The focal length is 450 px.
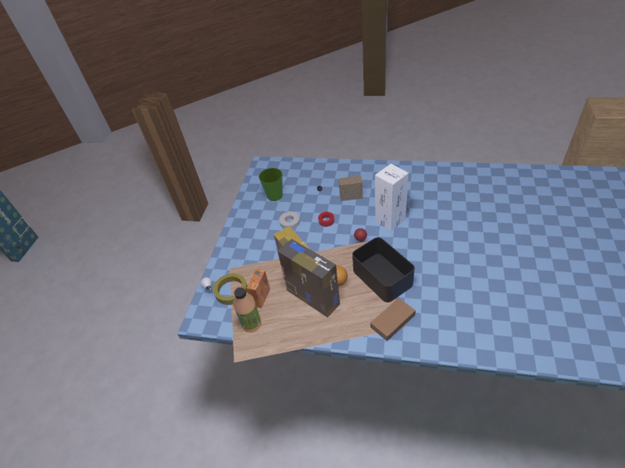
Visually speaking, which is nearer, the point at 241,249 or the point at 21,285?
the point at 241,249

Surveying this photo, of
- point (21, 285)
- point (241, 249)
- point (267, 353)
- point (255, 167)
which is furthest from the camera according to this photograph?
point (21, 285)

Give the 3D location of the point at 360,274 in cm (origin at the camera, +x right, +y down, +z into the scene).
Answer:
(14.5, 12.4, 135.5)

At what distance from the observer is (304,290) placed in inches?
50.36

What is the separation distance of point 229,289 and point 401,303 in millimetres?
529

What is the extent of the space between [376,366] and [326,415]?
0.986 feet

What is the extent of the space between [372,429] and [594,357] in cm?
92.7

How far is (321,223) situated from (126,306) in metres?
1.335

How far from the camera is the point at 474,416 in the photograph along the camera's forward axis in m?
1.771

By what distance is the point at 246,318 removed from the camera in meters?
1.229

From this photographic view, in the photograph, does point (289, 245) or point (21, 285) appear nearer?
point (289, 245)

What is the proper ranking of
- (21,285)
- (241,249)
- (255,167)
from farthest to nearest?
(21,285), (255,167), (241,249)

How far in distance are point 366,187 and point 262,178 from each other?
386 mm

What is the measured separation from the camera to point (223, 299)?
134.2cm

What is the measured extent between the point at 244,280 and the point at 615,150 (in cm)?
179.2

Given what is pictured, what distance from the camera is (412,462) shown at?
1679 mm

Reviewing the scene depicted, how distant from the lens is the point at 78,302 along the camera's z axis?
237.7cm

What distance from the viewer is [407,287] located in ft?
4.307

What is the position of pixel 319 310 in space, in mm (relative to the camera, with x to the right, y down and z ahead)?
(21, 222, 1294)

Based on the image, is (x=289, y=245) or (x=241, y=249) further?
(x=241, y=249)

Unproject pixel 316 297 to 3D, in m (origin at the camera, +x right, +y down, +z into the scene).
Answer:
(0.010, 0.178, 1.254)

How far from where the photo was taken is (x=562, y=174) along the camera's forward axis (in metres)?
1.595

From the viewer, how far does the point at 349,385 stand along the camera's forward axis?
1.909m
